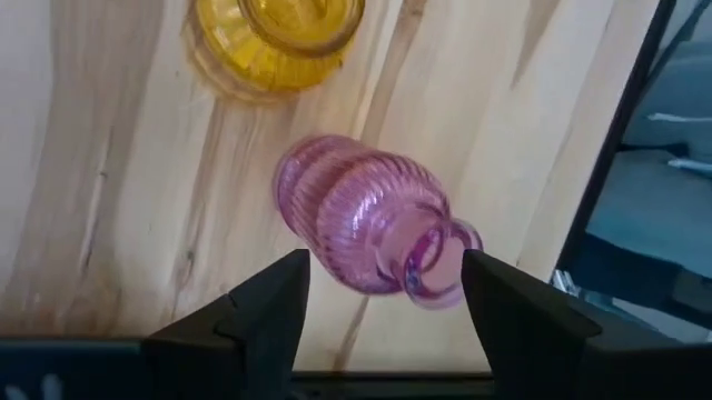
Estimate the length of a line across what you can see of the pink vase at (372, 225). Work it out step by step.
Physical size ≈ 5.7 cm
Edge pixels: (348, 285), (401, 156)
Size in pixels = √((401 − 348)² + (285 − 156)²) = 139 px
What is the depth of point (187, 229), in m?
0.200
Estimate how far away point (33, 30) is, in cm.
15.6
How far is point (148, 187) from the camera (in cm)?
18.8
